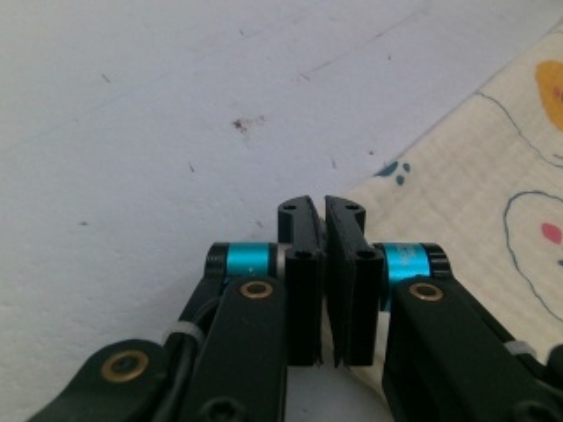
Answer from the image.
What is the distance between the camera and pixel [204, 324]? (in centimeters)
7.2 cm
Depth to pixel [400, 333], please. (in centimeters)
7.0 cm
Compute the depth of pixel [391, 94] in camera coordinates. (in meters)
0.170 m
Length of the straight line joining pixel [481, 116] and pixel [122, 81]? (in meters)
0.155 m
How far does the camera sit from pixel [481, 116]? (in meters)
0.170 m
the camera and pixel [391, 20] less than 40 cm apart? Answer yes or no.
yes
